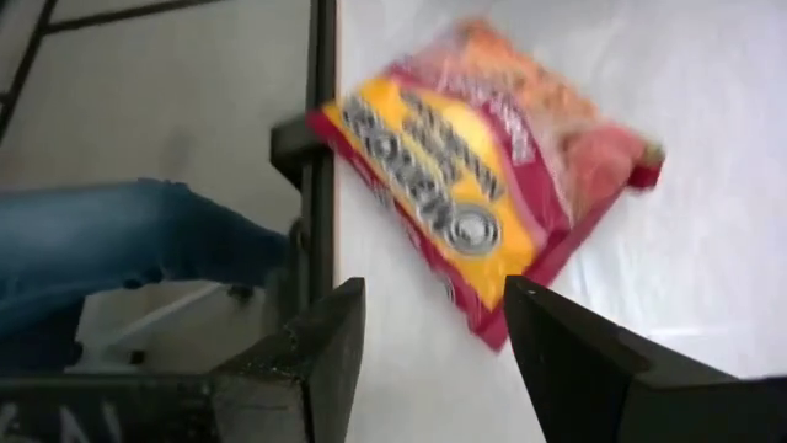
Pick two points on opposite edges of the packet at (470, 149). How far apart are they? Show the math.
Real size ~ 12.2 cm
Opposite edges: (386, 69), (575, 248)
Apparent size = sqrt((575 - 386)**2 + (248 - 69)**2) = 260 px
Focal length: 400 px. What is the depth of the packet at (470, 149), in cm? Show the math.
Depth = focal length * real size / apparent size = 400 * 12.2 / 260 = 18.8 cm
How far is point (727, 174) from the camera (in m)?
0.190
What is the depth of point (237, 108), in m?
1.280
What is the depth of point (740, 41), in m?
0.213
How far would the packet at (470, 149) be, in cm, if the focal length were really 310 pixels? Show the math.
Depth = focal length * real size / apparent size = 310 * 12.2 / 260 = 14.5 cm
